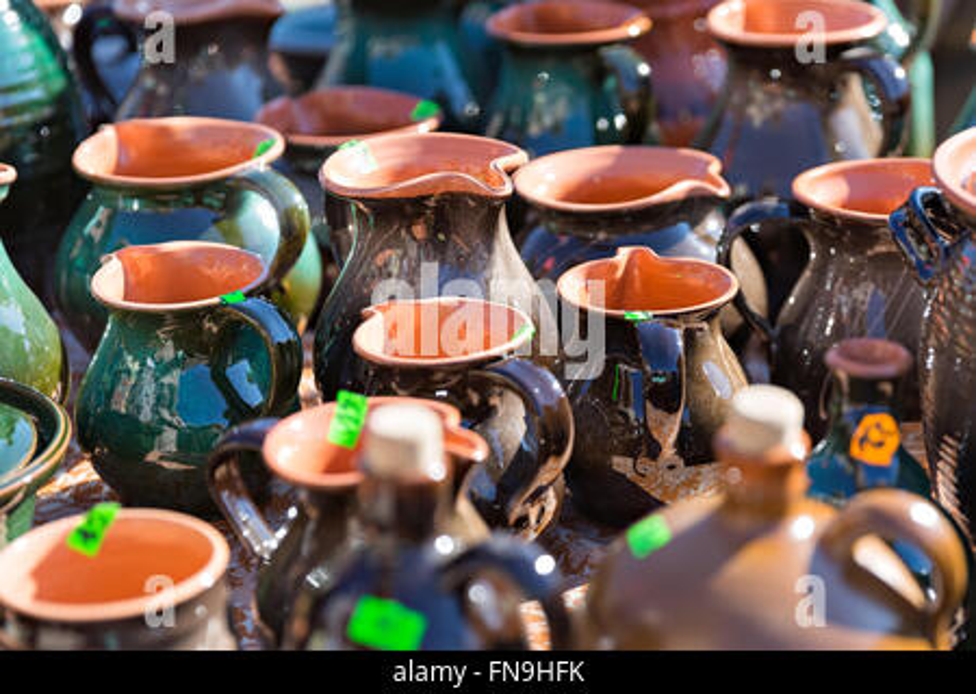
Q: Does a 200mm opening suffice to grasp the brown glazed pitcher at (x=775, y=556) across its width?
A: yes
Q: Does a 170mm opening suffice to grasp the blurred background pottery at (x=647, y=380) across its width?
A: yes
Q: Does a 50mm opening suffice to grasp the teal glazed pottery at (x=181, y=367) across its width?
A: no
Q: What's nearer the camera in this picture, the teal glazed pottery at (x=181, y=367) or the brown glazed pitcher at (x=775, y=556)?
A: the brown glazed pitcher
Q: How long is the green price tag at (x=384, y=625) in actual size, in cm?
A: 3.4cm
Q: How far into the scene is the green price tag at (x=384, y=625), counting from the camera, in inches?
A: 40.2in
